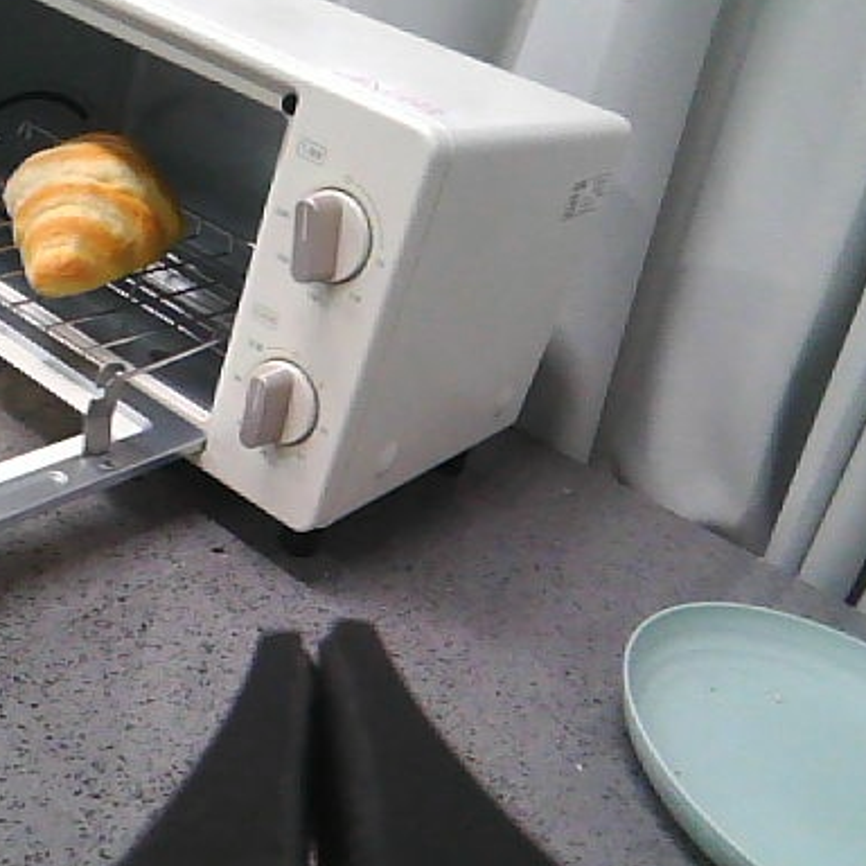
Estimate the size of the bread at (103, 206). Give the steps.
Actual size ≈ 7.4 cm
Opposite edges: (15, 239), (163, 184)
Apparent size = √((163 − 15)² + (239 − 184)²) = 158 px
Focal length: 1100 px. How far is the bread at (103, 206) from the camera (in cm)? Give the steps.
Depth = focal length × actual size ÷ apparent size = 1100 × 7.4 ÷ 158 = 51.5 cm
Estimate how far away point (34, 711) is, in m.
0.374
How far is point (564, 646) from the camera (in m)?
0.499
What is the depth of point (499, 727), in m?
0.437
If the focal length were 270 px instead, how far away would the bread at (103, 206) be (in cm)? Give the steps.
Depth = focal length × actual size ÷ apparent size = 270 × 7.4 ÷ 158 = 12.6 cm
